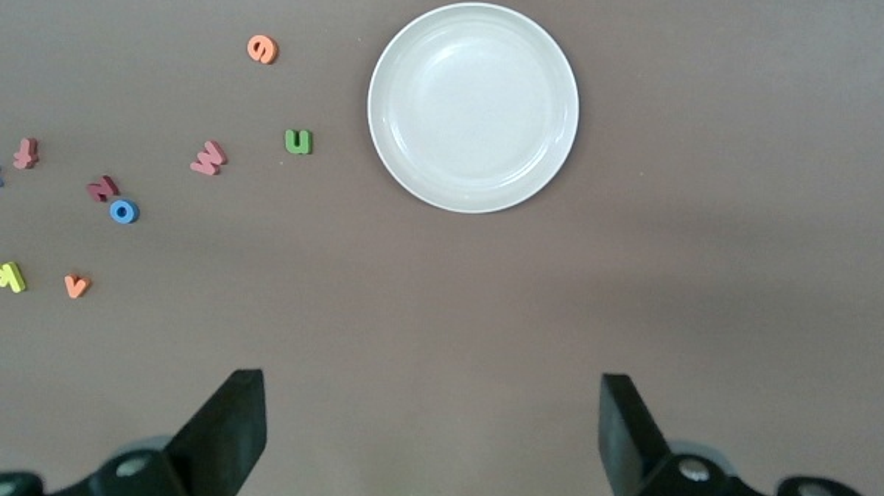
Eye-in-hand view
Q: The plate located at (473, 102) sits on which side of the fingers, left or right?
A: right
Q: Along the tool's pointing axis, how far past the tip is the plate located at (473, 102)? A rough figure will do. Write numbers in words.
A: forty centimetres
